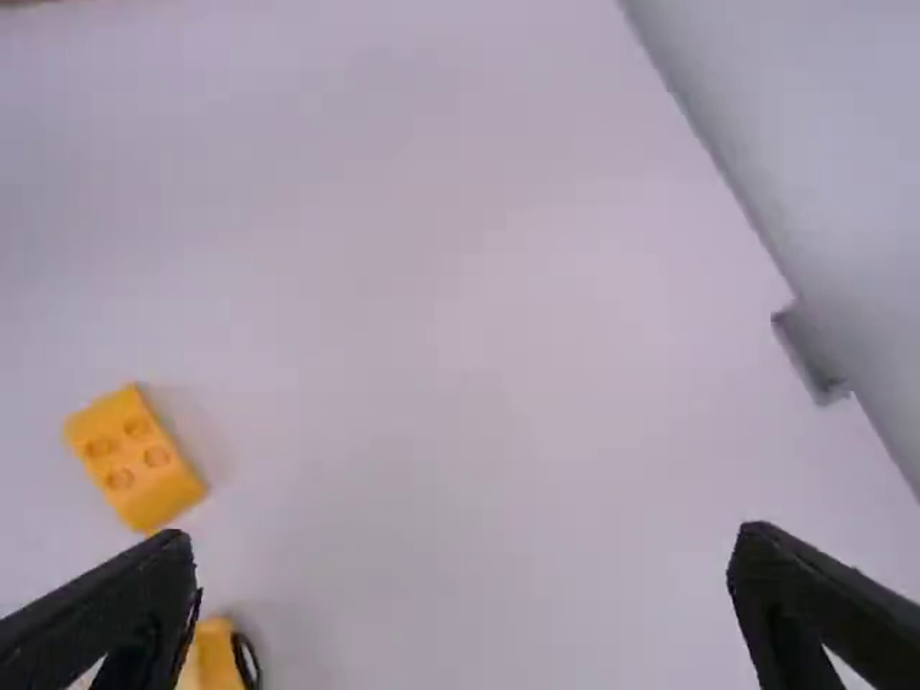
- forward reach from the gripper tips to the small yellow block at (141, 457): 122 mm
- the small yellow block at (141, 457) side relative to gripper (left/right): left
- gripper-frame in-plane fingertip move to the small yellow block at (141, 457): 137 mm to the left and 71 mm down
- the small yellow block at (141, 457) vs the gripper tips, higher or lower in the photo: higher
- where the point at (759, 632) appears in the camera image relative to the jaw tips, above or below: below
